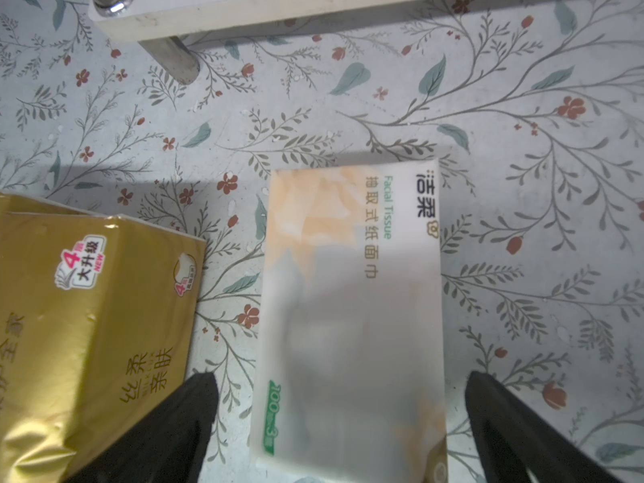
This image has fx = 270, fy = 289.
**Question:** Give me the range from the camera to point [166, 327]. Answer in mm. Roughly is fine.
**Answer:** 178 millimeters

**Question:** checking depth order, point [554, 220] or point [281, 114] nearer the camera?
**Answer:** point [554, 220]

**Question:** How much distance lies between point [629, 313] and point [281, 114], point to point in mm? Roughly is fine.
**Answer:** 256 millimeters

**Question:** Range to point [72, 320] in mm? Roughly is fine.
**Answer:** 139 millimeters

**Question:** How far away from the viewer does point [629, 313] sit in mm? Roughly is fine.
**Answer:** 141 millimeters

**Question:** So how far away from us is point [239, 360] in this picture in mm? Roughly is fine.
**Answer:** 192 millimeters

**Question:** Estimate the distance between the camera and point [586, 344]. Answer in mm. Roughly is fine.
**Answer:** 143 millimeters

